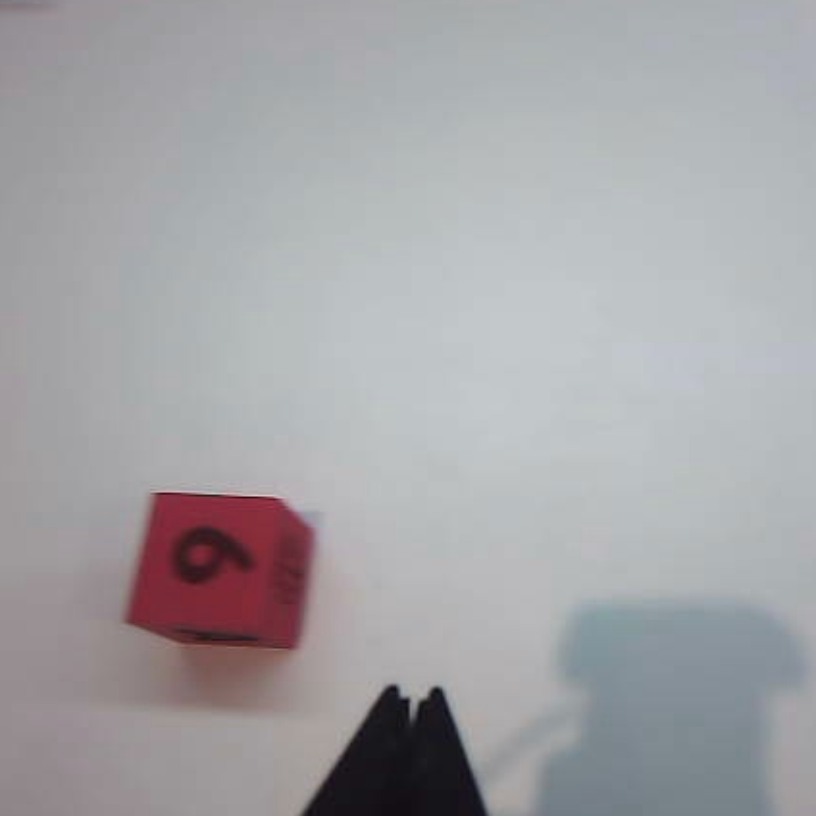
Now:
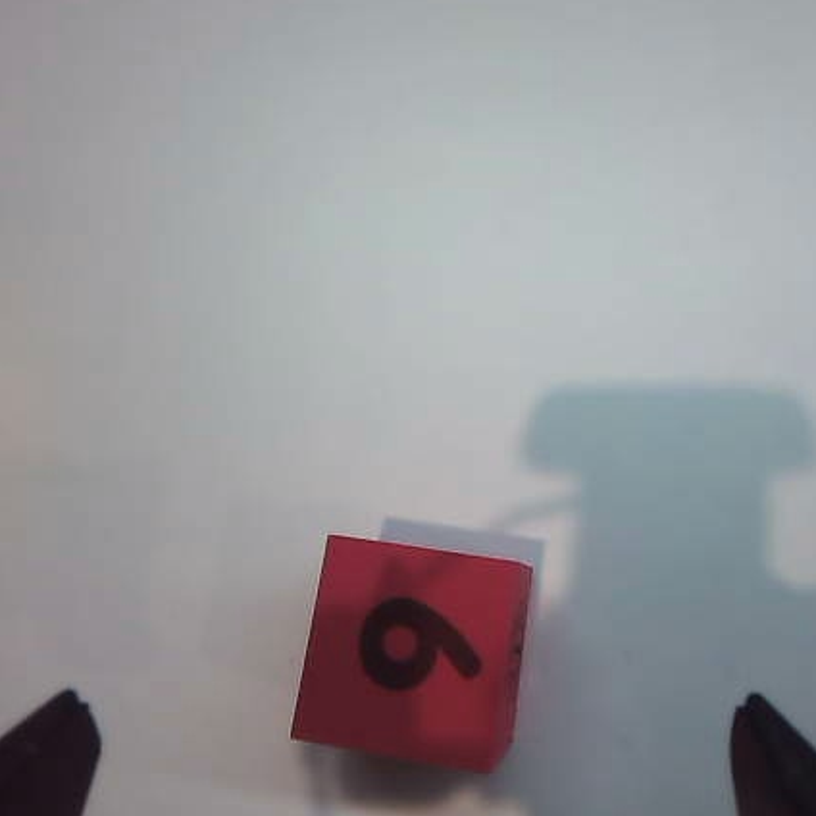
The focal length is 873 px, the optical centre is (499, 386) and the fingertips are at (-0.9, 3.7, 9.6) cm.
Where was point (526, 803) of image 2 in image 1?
[312, 683]
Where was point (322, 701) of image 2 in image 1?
[148, 597]
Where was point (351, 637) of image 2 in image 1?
[167, 554]
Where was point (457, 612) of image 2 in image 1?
[239, 532]
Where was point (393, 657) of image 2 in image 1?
[195, 563]
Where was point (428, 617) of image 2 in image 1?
[218, 536]
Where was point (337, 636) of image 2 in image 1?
[159, 554]
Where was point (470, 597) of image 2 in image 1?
[248, 521]
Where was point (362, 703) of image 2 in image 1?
[175, 595]
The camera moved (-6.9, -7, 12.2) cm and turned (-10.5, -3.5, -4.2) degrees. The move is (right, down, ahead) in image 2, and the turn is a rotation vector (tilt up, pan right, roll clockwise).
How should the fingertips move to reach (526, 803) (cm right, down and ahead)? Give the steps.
Same point in image 1: (312, 683)
Lens distortion: small
Without the rotation = (312, 683) rotated by (10.5, 3.5, 4.2) degrees = (359, 499)
Disparity in y = 499 - 803 = -304 px
Pixels from centre = 499 - 386 = 113 px
Depth = (focal length * move down - pixels from centre * move ahead) / disparity = (873 * (-7) - 113 * 12.2) / (-304) = (-6111 - 1378.6) / (-304) = -7489.6 / (-304) = 24.6 cm
Right of the camera = (x - centre x) * depth / focal length = (526 - 499) * 24.6 / 873 = 0.8 cm
Down from the camera = (y - centre y) * depth / focal length = (803 - 386) * 24.6 / 873 = 11.8 cm
Offset = (right, down, depth) - fingertips = (0.8, 11.8, 24.6) - (-0.9, 3.7, 9.6) = (1.7, 8.1, 15.0) cm
Would closing now pinch that exact spot? no
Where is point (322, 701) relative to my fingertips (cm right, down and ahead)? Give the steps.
Same point in image 1: (148, 597)
Lens distortion: small
Without the rotation = (148, 597) rotated by (10.5, 3.5, 4.2) degrees = (208, 407)
Disparity in y = 407 - 701 = -294 px
Pixels from centre = 407 - 386 = 21 px
Depth = (focal length * move down - pixels from centre * move ahead) / disparity = (873 * (-7) - 21 * 12.2) / (-294) = (-6111 - 256.2) / (-294) = -6367.2 / (-294) = 21.7 cm
Right of the camera = (x - centre x) * depth / focal length = (322 - 499) * 21.7 / 873 = -4.4 cm
Down from the camera = (y - centre y) * depth / focal length = (701 - 386) * 21.7 / 873 = 7.8 cm
Offset = (right, down, depth) - fingertips = (-4.4, 7.8, 21.7) - (-0.9, 3.7, 9.6) = (-3.5, 4.1, 12.1) cm
Would closing now pinch that exact spot? no
